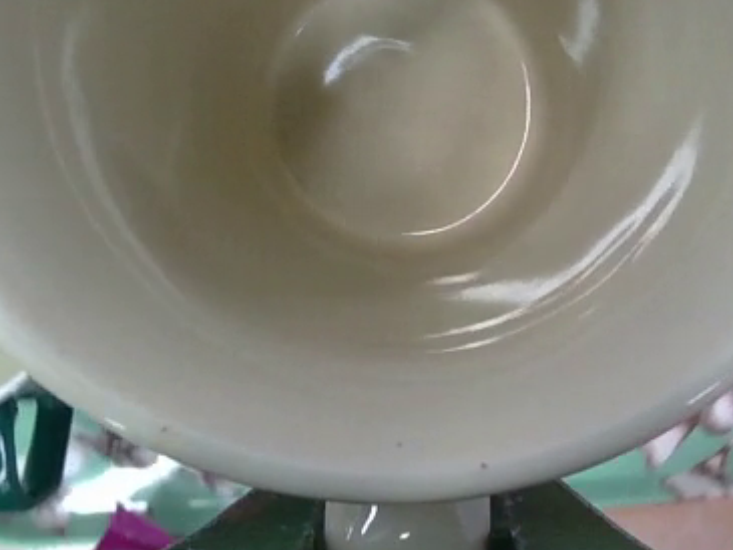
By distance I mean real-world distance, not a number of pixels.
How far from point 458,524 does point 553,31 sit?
0.088 meters

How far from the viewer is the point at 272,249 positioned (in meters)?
0.116

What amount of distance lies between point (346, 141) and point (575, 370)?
0.274 ft

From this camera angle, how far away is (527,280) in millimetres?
109

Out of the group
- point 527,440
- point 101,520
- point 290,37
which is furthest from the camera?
point 101,520

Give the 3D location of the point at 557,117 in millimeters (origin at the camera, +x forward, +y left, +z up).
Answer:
(135, -33, 27)

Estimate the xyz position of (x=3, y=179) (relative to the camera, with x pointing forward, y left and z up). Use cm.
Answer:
(7.4, 3.3, 0.9)

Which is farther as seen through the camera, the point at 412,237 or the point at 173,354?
the point at 412,237

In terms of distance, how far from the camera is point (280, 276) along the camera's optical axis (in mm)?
107

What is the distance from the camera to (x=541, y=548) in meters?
0.076

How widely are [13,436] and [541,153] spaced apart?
0.214 m

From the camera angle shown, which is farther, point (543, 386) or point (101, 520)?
point (101, 520)

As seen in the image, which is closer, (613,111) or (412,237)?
(613,111)

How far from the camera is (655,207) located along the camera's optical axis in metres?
0.095

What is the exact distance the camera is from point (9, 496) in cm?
27.0

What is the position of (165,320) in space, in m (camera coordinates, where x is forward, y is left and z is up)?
(0.077, 0.019, -0.004)

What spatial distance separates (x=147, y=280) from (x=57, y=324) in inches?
0.56

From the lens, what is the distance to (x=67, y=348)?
6.6 centimetres

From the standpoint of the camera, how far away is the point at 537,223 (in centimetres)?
12.3

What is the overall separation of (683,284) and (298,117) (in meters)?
0.086

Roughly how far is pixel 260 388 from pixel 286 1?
0.086 m

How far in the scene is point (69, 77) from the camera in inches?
3.59

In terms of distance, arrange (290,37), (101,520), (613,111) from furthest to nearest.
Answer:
(101,520) > (290,37) > (613,111)
